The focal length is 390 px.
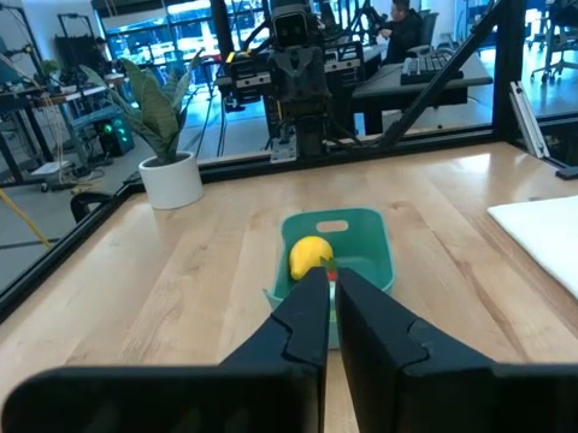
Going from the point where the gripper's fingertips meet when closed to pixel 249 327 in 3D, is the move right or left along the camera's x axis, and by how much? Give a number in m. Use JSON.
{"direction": "left", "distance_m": 0.048}

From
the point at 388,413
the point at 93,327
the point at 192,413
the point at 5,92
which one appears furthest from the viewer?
the point at 5,92

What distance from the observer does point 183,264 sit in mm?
479

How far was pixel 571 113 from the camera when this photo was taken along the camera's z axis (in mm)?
735

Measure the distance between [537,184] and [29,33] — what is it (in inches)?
200.93

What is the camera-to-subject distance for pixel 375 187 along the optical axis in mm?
606

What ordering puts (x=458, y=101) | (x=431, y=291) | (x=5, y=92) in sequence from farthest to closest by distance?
(x=5, y=92) > (x=458, y=101) > (x=431, y=291)

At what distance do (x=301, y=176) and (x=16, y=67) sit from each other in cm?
413.1

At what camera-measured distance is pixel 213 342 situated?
13.44 inches

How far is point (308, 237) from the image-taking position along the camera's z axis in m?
0.410

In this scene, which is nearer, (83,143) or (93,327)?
(93,327)

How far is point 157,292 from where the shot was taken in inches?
16.89

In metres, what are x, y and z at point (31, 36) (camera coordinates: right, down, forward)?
(-2.677, -1.876, 4.103)

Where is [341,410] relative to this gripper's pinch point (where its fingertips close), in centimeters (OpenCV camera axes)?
(2.2, 11.0, 14.9)

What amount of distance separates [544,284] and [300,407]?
1.232ft

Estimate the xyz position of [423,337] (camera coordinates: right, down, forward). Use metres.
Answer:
(0.023, 0.021, 0.066)

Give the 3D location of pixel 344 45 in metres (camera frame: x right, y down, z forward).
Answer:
(0.077, -0.233, 0.529)

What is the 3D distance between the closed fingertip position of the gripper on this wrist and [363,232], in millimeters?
324

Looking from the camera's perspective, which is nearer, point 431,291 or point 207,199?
point 431,291

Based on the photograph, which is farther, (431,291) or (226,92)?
(226,92)

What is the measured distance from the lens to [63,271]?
20.14 inches

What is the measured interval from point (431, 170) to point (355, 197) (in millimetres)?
151

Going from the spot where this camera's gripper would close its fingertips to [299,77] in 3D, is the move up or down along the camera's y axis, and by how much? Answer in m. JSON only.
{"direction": "up", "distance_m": 0.199}

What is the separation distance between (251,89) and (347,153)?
25.2cm

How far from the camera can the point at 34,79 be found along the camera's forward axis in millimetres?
3826

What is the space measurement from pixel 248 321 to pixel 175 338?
6.7 centimetres

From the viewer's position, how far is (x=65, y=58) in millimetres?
4390
